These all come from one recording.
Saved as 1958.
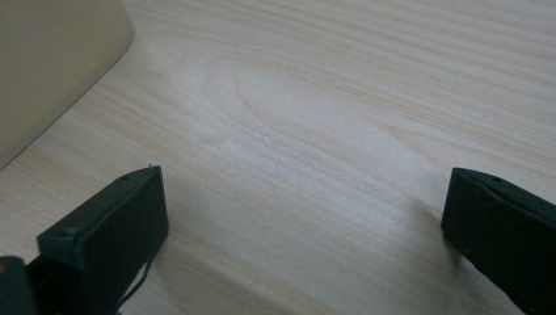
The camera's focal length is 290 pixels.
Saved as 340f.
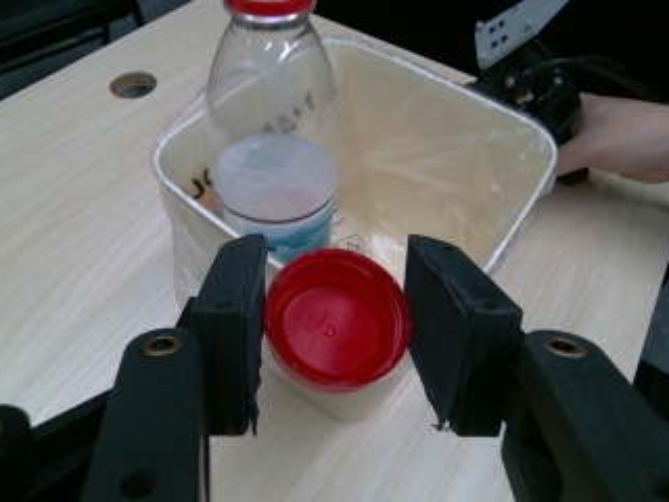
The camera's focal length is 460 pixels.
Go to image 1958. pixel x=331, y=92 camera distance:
3.0 inches.
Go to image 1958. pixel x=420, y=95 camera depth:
3.0 inches.
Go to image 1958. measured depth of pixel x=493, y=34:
3.2 inches.
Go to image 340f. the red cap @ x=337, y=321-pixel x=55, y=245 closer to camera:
The red cap @ x=337, y=321.
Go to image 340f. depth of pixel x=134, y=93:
18.5 inches.
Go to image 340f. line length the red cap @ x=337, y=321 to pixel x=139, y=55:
20.8 inches.
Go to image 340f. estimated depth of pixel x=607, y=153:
14.0 inches.
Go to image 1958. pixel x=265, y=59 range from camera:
3.3 inches.
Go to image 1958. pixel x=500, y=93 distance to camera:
2.9 inches.
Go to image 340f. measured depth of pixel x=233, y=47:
6.5 inches.
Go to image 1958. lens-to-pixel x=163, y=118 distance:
3.0 inches.
